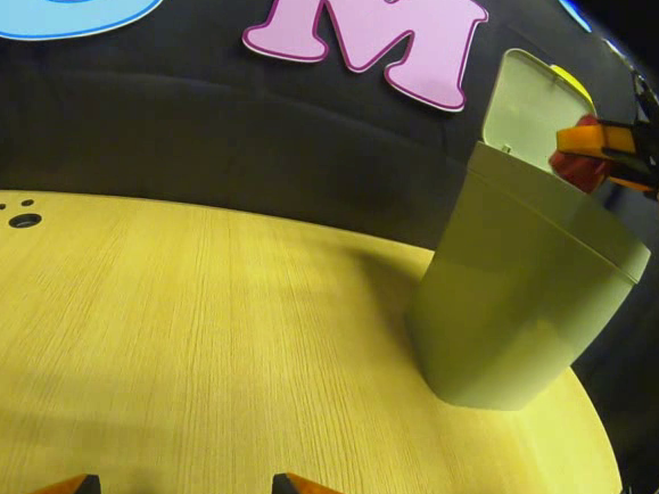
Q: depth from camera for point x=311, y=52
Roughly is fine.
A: 46 cm
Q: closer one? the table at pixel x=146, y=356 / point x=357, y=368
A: the table at pixel x=146, y=356
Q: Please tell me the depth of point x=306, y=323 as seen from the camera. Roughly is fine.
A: 42 cm
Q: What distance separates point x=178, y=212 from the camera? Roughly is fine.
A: 61 cm
